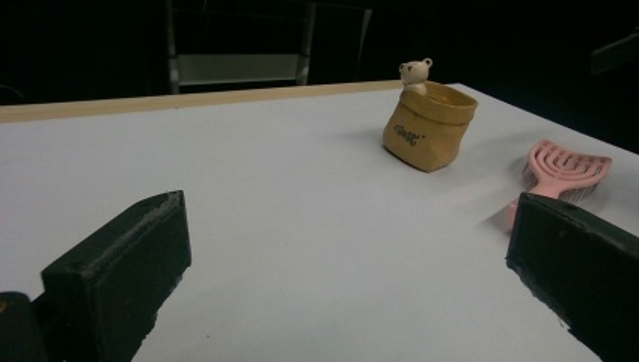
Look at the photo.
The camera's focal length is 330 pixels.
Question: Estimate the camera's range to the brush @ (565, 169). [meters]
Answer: 0.35 meters.

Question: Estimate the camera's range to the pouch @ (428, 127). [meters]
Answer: 0.33 meters.

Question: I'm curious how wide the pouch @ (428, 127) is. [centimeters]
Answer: 8 centimeters.

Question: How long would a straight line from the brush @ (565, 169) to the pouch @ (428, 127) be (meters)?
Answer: 0.16 meters.

